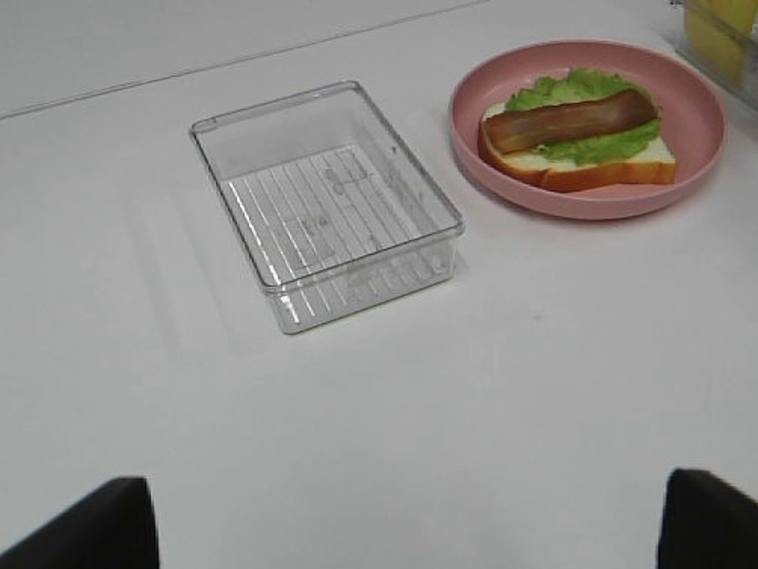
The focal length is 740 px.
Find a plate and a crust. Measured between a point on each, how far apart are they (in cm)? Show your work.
Plate: pixel (692, 109), depth ≈ 58.5 cm
Crust: pixel (622, 172), depth ≈ 54.2 cm
Gap in the image plane ≈ 8.8 cm
Depth gap = 58.5 - 54.2 = 4.3 cm
Straight-line distance = sqrt(gap in the image plane^2 + depth gap^2) = sqrt(8.8^2 + 4.3^2) = 9.8 cm
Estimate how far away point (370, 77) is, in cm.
66.9
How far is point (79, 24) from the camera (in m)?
0.74
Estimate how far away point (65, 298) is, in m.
0.50
